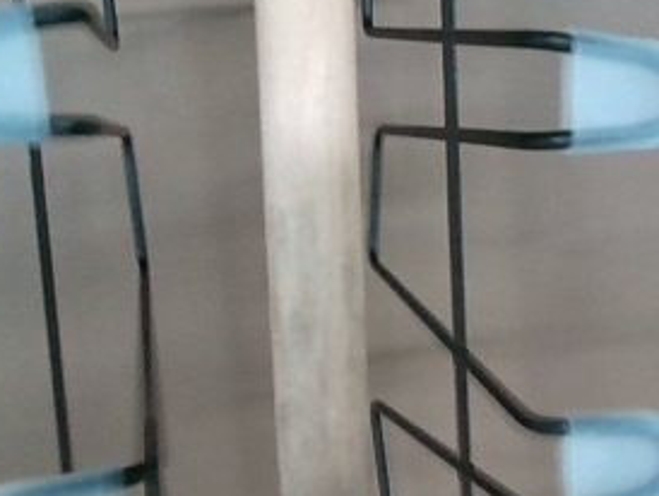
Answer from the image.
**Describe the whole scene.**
A pale vertical bar runs down the middle of the photo in front of a blurry grey-brown background. Thin black rods, some straight and some bent at angles, stand on both sides of it. Light blue pieces are attached to some of the rods near the left and right edges.

**How far away does the spot at pixel (x=458, y=136) sit from the point where this was shot? Use cm. Use a full sentence.**
The estimated depth of the spot at pixel (x=458, y=136) from the camera is 34.0 cm.

**What's the 3D distance the light wooden rod handle located at (x=309, y=203) to the spot at pixel (x=458, y=136)? Use cm. Use a full sentence.**
The distance of the light wooden rod handle located at (x=309, y=203) from the spot at pixel (x=458, y=136) is about 21.4 cm.

**Quick one: depth of the spot at pixel (x=321, y=374)? Use cm. Use a full sentence.**
In this image, the depth of the spot at pixel (x=321, y=374) is roughly 13.7 cm.

**What depth does the camera see the light wooden rod handle located at (x=309, y=203) at? Use cm. Use a full sentence.**
The depth at the light wooden rod handle located at (x=309, y=203) is 13.4 cm.

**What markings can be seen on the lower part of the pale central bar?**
It has faint, blotchy greyish marks.

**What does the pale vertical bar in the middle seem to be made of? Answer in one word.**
Wood

